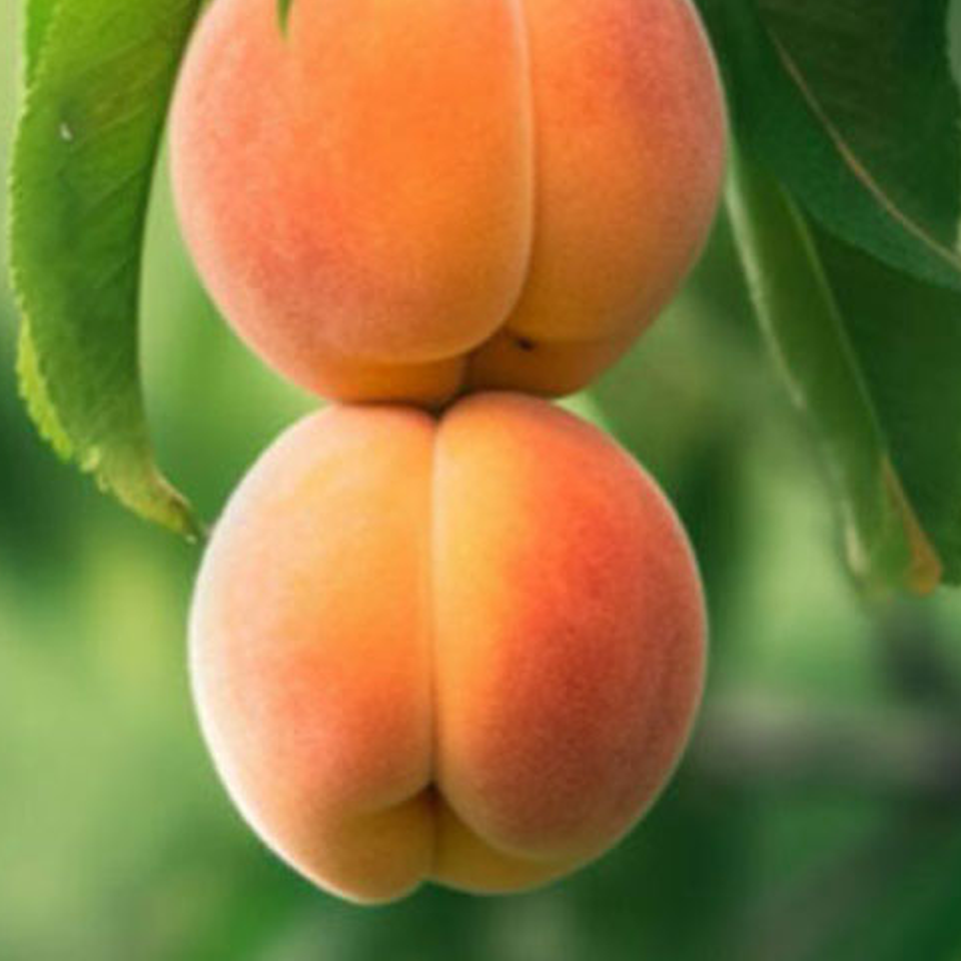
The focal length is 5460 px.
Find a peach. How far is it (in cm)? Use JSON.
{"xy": [451, 145], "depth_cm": 63.6}
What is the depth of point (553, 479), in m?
0.642
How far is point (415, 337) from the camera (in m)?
0.640
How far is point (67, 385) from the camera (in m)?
0.685
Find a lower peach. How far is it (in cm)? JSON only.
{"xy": [447, 645], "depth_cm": 63.9}
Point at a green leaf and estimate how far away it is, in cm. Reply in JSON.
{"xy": [125, 77], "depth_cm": 68.2}
